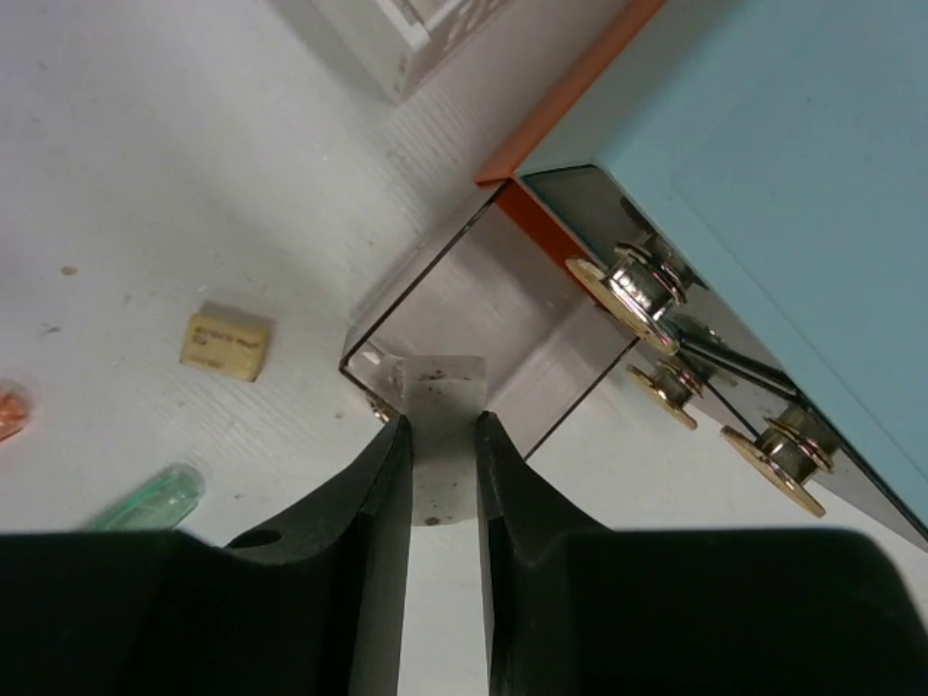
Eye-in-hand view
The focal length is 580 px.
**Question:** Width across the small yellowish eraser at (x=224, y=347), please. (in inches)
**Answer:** 0.9 in

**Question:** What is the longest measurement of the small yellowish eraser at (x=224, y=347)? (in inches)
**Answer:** 1.3 in

